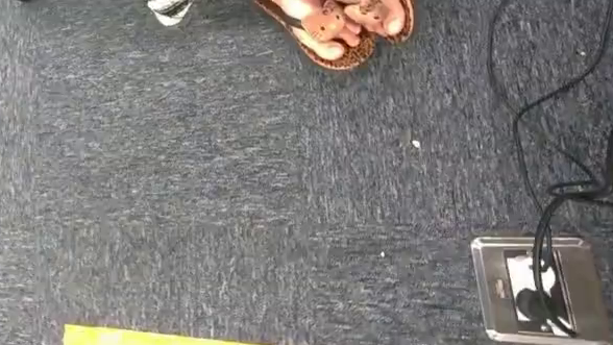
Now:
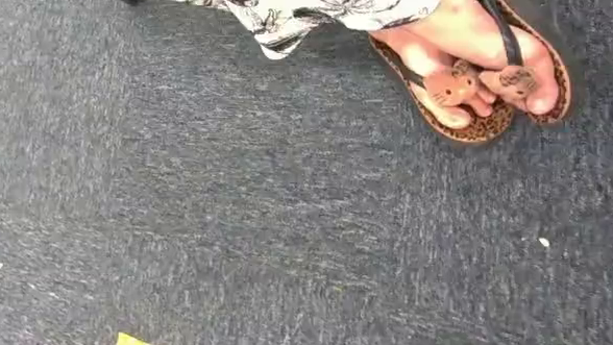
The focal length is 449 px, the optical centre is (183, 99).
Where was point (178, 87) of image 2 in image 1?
[85, 73]
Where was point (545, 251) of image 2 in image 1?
[418, 151]
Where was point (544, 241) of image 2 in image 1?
[416, 142]
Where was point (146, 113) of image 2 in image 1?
[57, 104]
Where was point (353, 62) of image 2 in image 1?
[243, 21]
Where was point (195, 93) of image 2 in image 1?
[102, 76]
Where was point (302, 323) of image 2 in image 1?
[235, 266]
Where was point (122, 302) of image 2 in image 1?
[63, 295]
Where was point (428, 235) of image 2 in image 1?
[328, 160]
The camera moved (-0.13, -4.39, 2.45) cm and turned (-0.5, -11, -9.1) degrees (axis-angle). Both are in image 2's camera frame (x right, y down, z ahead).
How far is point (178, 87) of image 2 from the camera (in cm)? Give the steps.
Same point in image 1: (85, 73)
Lens distortion: small
Without the rotation = (85, 73) rotated by (0.5, 11, 9.1) degrees = (178, 62)
Parallax in y = 62 - 87 = -25 px
Pixels from centre = 62 - 99 = -37 px
Depth = (focal length * move down - pixels from centre * move ahead) / parallax = (449 * (-4.39) - (-37) * 2.45) / (-25) = (-1971.11 - (-90.65)) / (-25) = -1880.46 / (-25) = 75.2 cm
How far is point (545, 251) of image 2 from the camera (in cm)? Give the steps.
Same point in image 1: (418, 151)
Lens distortion: too large to triangulate
Depth by eye ~ 43.7 cm
